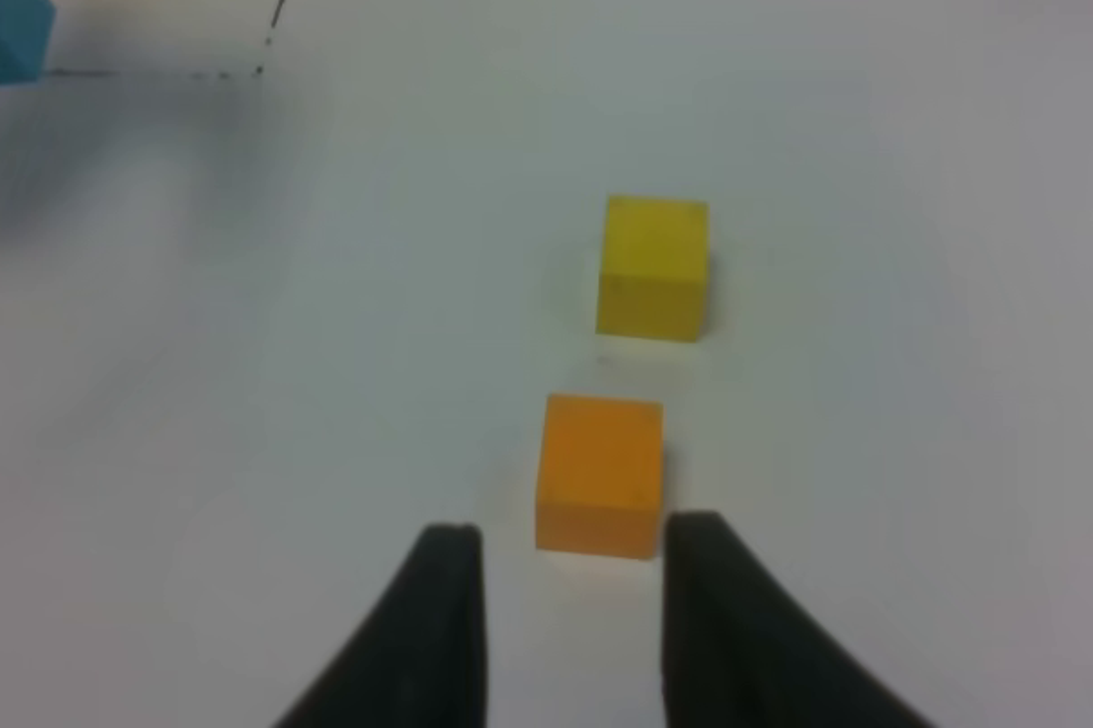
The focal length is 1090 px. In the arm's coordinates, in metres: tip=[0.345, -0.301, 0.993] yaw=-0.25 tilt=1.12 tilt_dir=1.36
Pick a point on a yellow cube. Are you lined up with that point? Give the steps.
Yellow cube: pixel (651, 265)
Spot straight below the gripper: below the picture
Gap right in the picture ≈ 0.040 m
Gap up in the picture ≈ 0.224 m
Picture right, in the arm's axes = (cos(yaw), sin(yaw)) = (cos(-0.25), sin(-0.25)) = (0.969, -0.247)
Picture up, in the arm's axes = (-sin(yaw), cos(yaw)) = (0.247, 0.969)
Move = gap right * picture right + gap up * picture up = 0.040 * (0.969, -0.247) + 0.224 * (0.247, 0.969) = (0.094, 0.207) m
New position = tip + move = (0.345, -0.301) + (0.094, 0.207) = (0.439, -0.094) m
Length of the move = sqrt(0.094^2 + 0.207^2) = 0.227 m
Lined up (within 0.02 m)? 0.227 >= 0.02, so no
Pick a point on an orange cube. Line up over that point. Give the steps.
Orange cube: pixel (597, 473)
Spot straight below the gripper: below the picture
Gap right in the picture ≈ 0.013 m
Gap up in the picture ≈ 0.138 m
Picture right, in the arm's axes = (cos(yaw), sin(yaw)) = (cos(-0.25), sin(-0.25)) = (0.969, -0.247)
Picture up, in the arm's axes = (-sin(yaw), cos(yaw)) = (0.247, 0.969)
Move = gap right * picture right + gap up * picture up = 0.013 * (0.969, -0.247) + 0.138 * (0.247, 0.969) = (0.047, 0.131) m
New position = tip + move = (0.345, -0.301) + (0.047, 0.131) = (0.392, -0.170) m
Length of the move = sqrt(0.047^2 + 0.131^2) = 0.139 m
Lined up before moving (within 0.02 m)? 0.139 >= 0.02, so no
